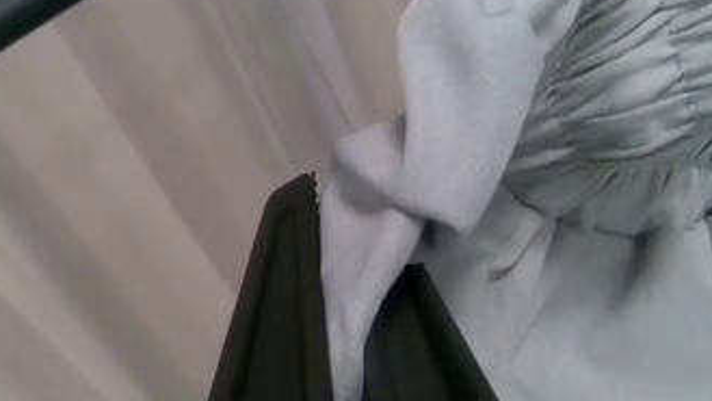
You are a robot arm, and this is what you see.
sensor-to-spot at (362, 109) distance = 50.3 inches
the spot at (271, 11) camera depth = 43.8 inches
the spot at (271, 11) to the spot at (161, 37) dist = 7.2 inches
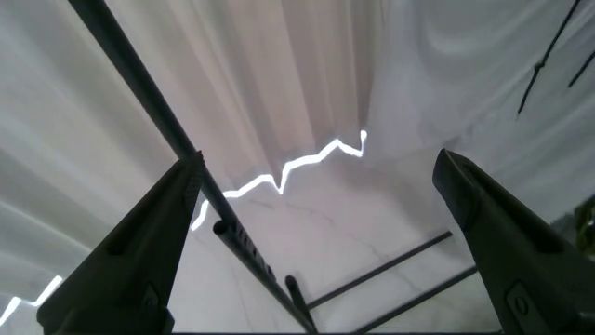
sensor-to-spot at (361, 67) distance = 46.5 inches
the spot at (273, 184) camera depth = 54.6 inches
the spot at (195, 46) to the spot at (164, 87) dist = 6.5 inches
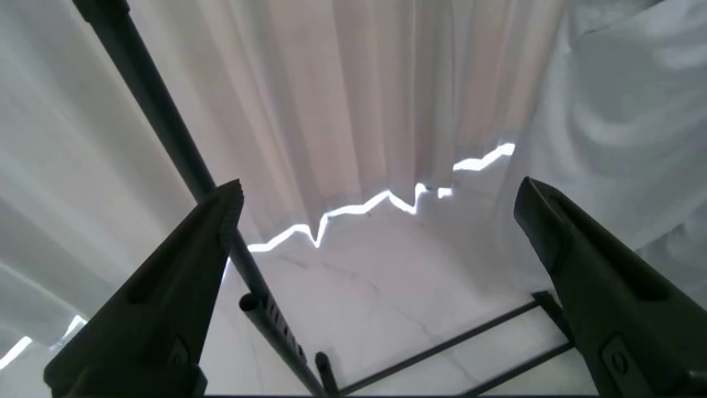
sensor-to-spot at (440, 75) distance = 43.8 inches
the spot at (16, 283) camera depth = 41.0 inches
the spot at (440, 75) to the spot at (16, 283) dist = 55.9 inches
